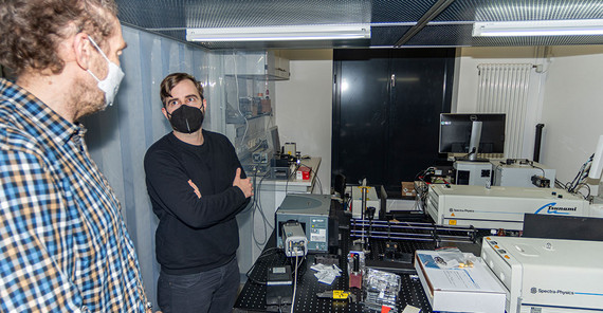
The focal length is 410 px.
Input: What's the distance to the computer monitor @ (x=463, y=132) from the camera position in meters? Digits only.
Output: 3.41
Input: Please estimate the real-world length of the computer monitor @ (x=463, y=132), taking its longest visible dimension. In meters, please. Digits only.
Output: 0.52
